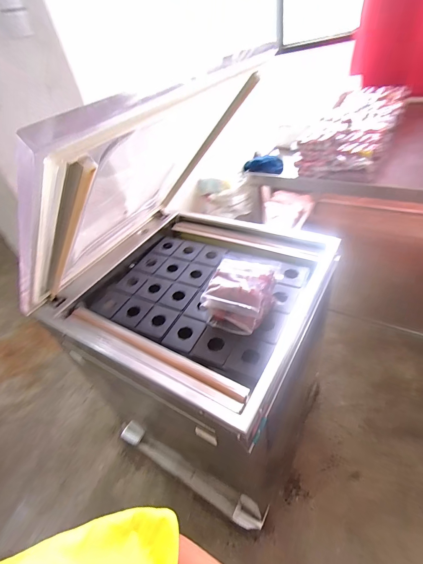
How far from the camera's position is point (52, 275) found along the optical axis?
0.607 metres

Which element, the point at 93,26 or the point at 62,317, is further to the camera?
the point at 93,26

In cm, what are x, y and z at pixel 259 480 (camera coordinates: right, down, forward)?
(17.6, 73.4, 108.4)

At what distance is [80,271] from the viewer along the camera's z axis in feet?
2.582

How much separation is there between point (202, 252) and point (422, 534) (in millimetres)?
1132

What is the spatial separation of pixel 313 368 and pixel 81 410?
1104 millimetres

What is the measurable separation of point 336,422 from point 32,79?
1.531m

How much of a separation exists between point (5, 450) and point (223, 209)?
5.337 ft

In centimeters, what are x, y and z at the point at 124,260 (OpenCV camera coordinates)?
(-26.5, -6.7, 89.4)

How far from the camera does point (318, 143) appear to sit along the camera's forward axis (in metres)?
1.019

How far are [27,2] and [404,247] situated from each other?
8.521 ft

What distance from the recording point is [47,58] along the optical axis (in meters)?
0.732

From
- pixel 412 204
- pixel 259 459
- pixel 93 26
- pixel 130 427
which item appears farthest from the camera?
pixel 412 204

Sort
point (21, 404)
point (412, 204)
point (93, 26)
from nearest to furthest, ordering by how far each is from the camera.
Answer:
1. point (93, 26)
2. point (21, 404)
3. point (412, 204)

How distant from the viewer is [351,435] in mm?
1180

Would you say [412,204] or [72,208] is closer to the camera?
[72,208]

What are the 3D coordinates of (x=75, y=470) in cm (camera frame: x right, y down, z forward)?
(-56.8, 78.9, 122.6)

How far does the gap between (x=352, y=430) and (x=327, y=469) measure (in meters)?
0.190

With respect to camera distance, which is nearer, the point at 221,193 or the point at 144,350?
the point at 144,350

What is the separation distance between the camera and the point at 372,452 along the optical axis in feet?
3.703

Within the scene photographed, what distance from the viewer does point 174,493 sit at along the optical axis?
1107mm

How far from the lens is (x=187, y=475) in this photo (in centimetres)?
111.3

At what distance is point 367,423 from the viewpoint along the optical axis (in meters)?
1.208
